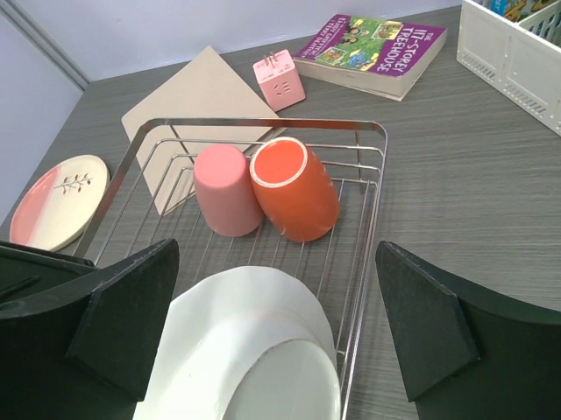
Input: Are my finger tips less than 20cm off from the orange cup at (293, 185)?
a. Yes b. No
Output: a
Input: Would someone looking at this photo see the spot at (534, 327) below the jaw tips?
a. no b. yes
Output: b
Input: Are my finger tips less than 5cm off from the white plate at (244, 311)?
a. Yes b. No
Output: b
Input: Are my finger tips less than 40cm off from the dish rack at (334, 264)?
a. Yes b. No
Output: a
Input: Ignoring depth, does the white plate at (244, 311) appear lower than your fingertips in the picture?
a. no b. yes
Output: b
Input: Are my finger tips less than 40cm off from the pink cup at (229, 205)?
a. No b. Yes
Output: b
